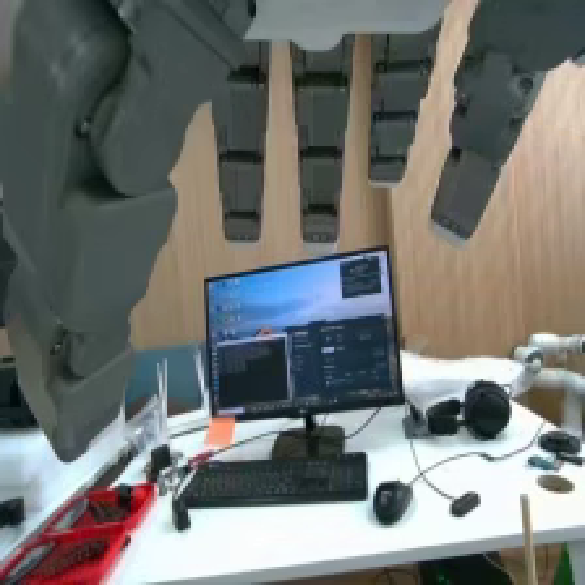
If a printed copy of the photo were rotated by 180 degrees once, where would the mouse be, left or right?
A. left
B. right
-> A.
Which way should the mouse slide to reach the nearer side edge of the photo, right or left?
A. left
B. right
-> B.
If a depth cutoff kept only the closer of the monitor and the mouse, would the monitor be kept?
A. yes
B. no
-> B.
Sweeping upward from the bottom border of the picture, would the monitor be reached after the mouse?
A. no
B. yes
-> B.
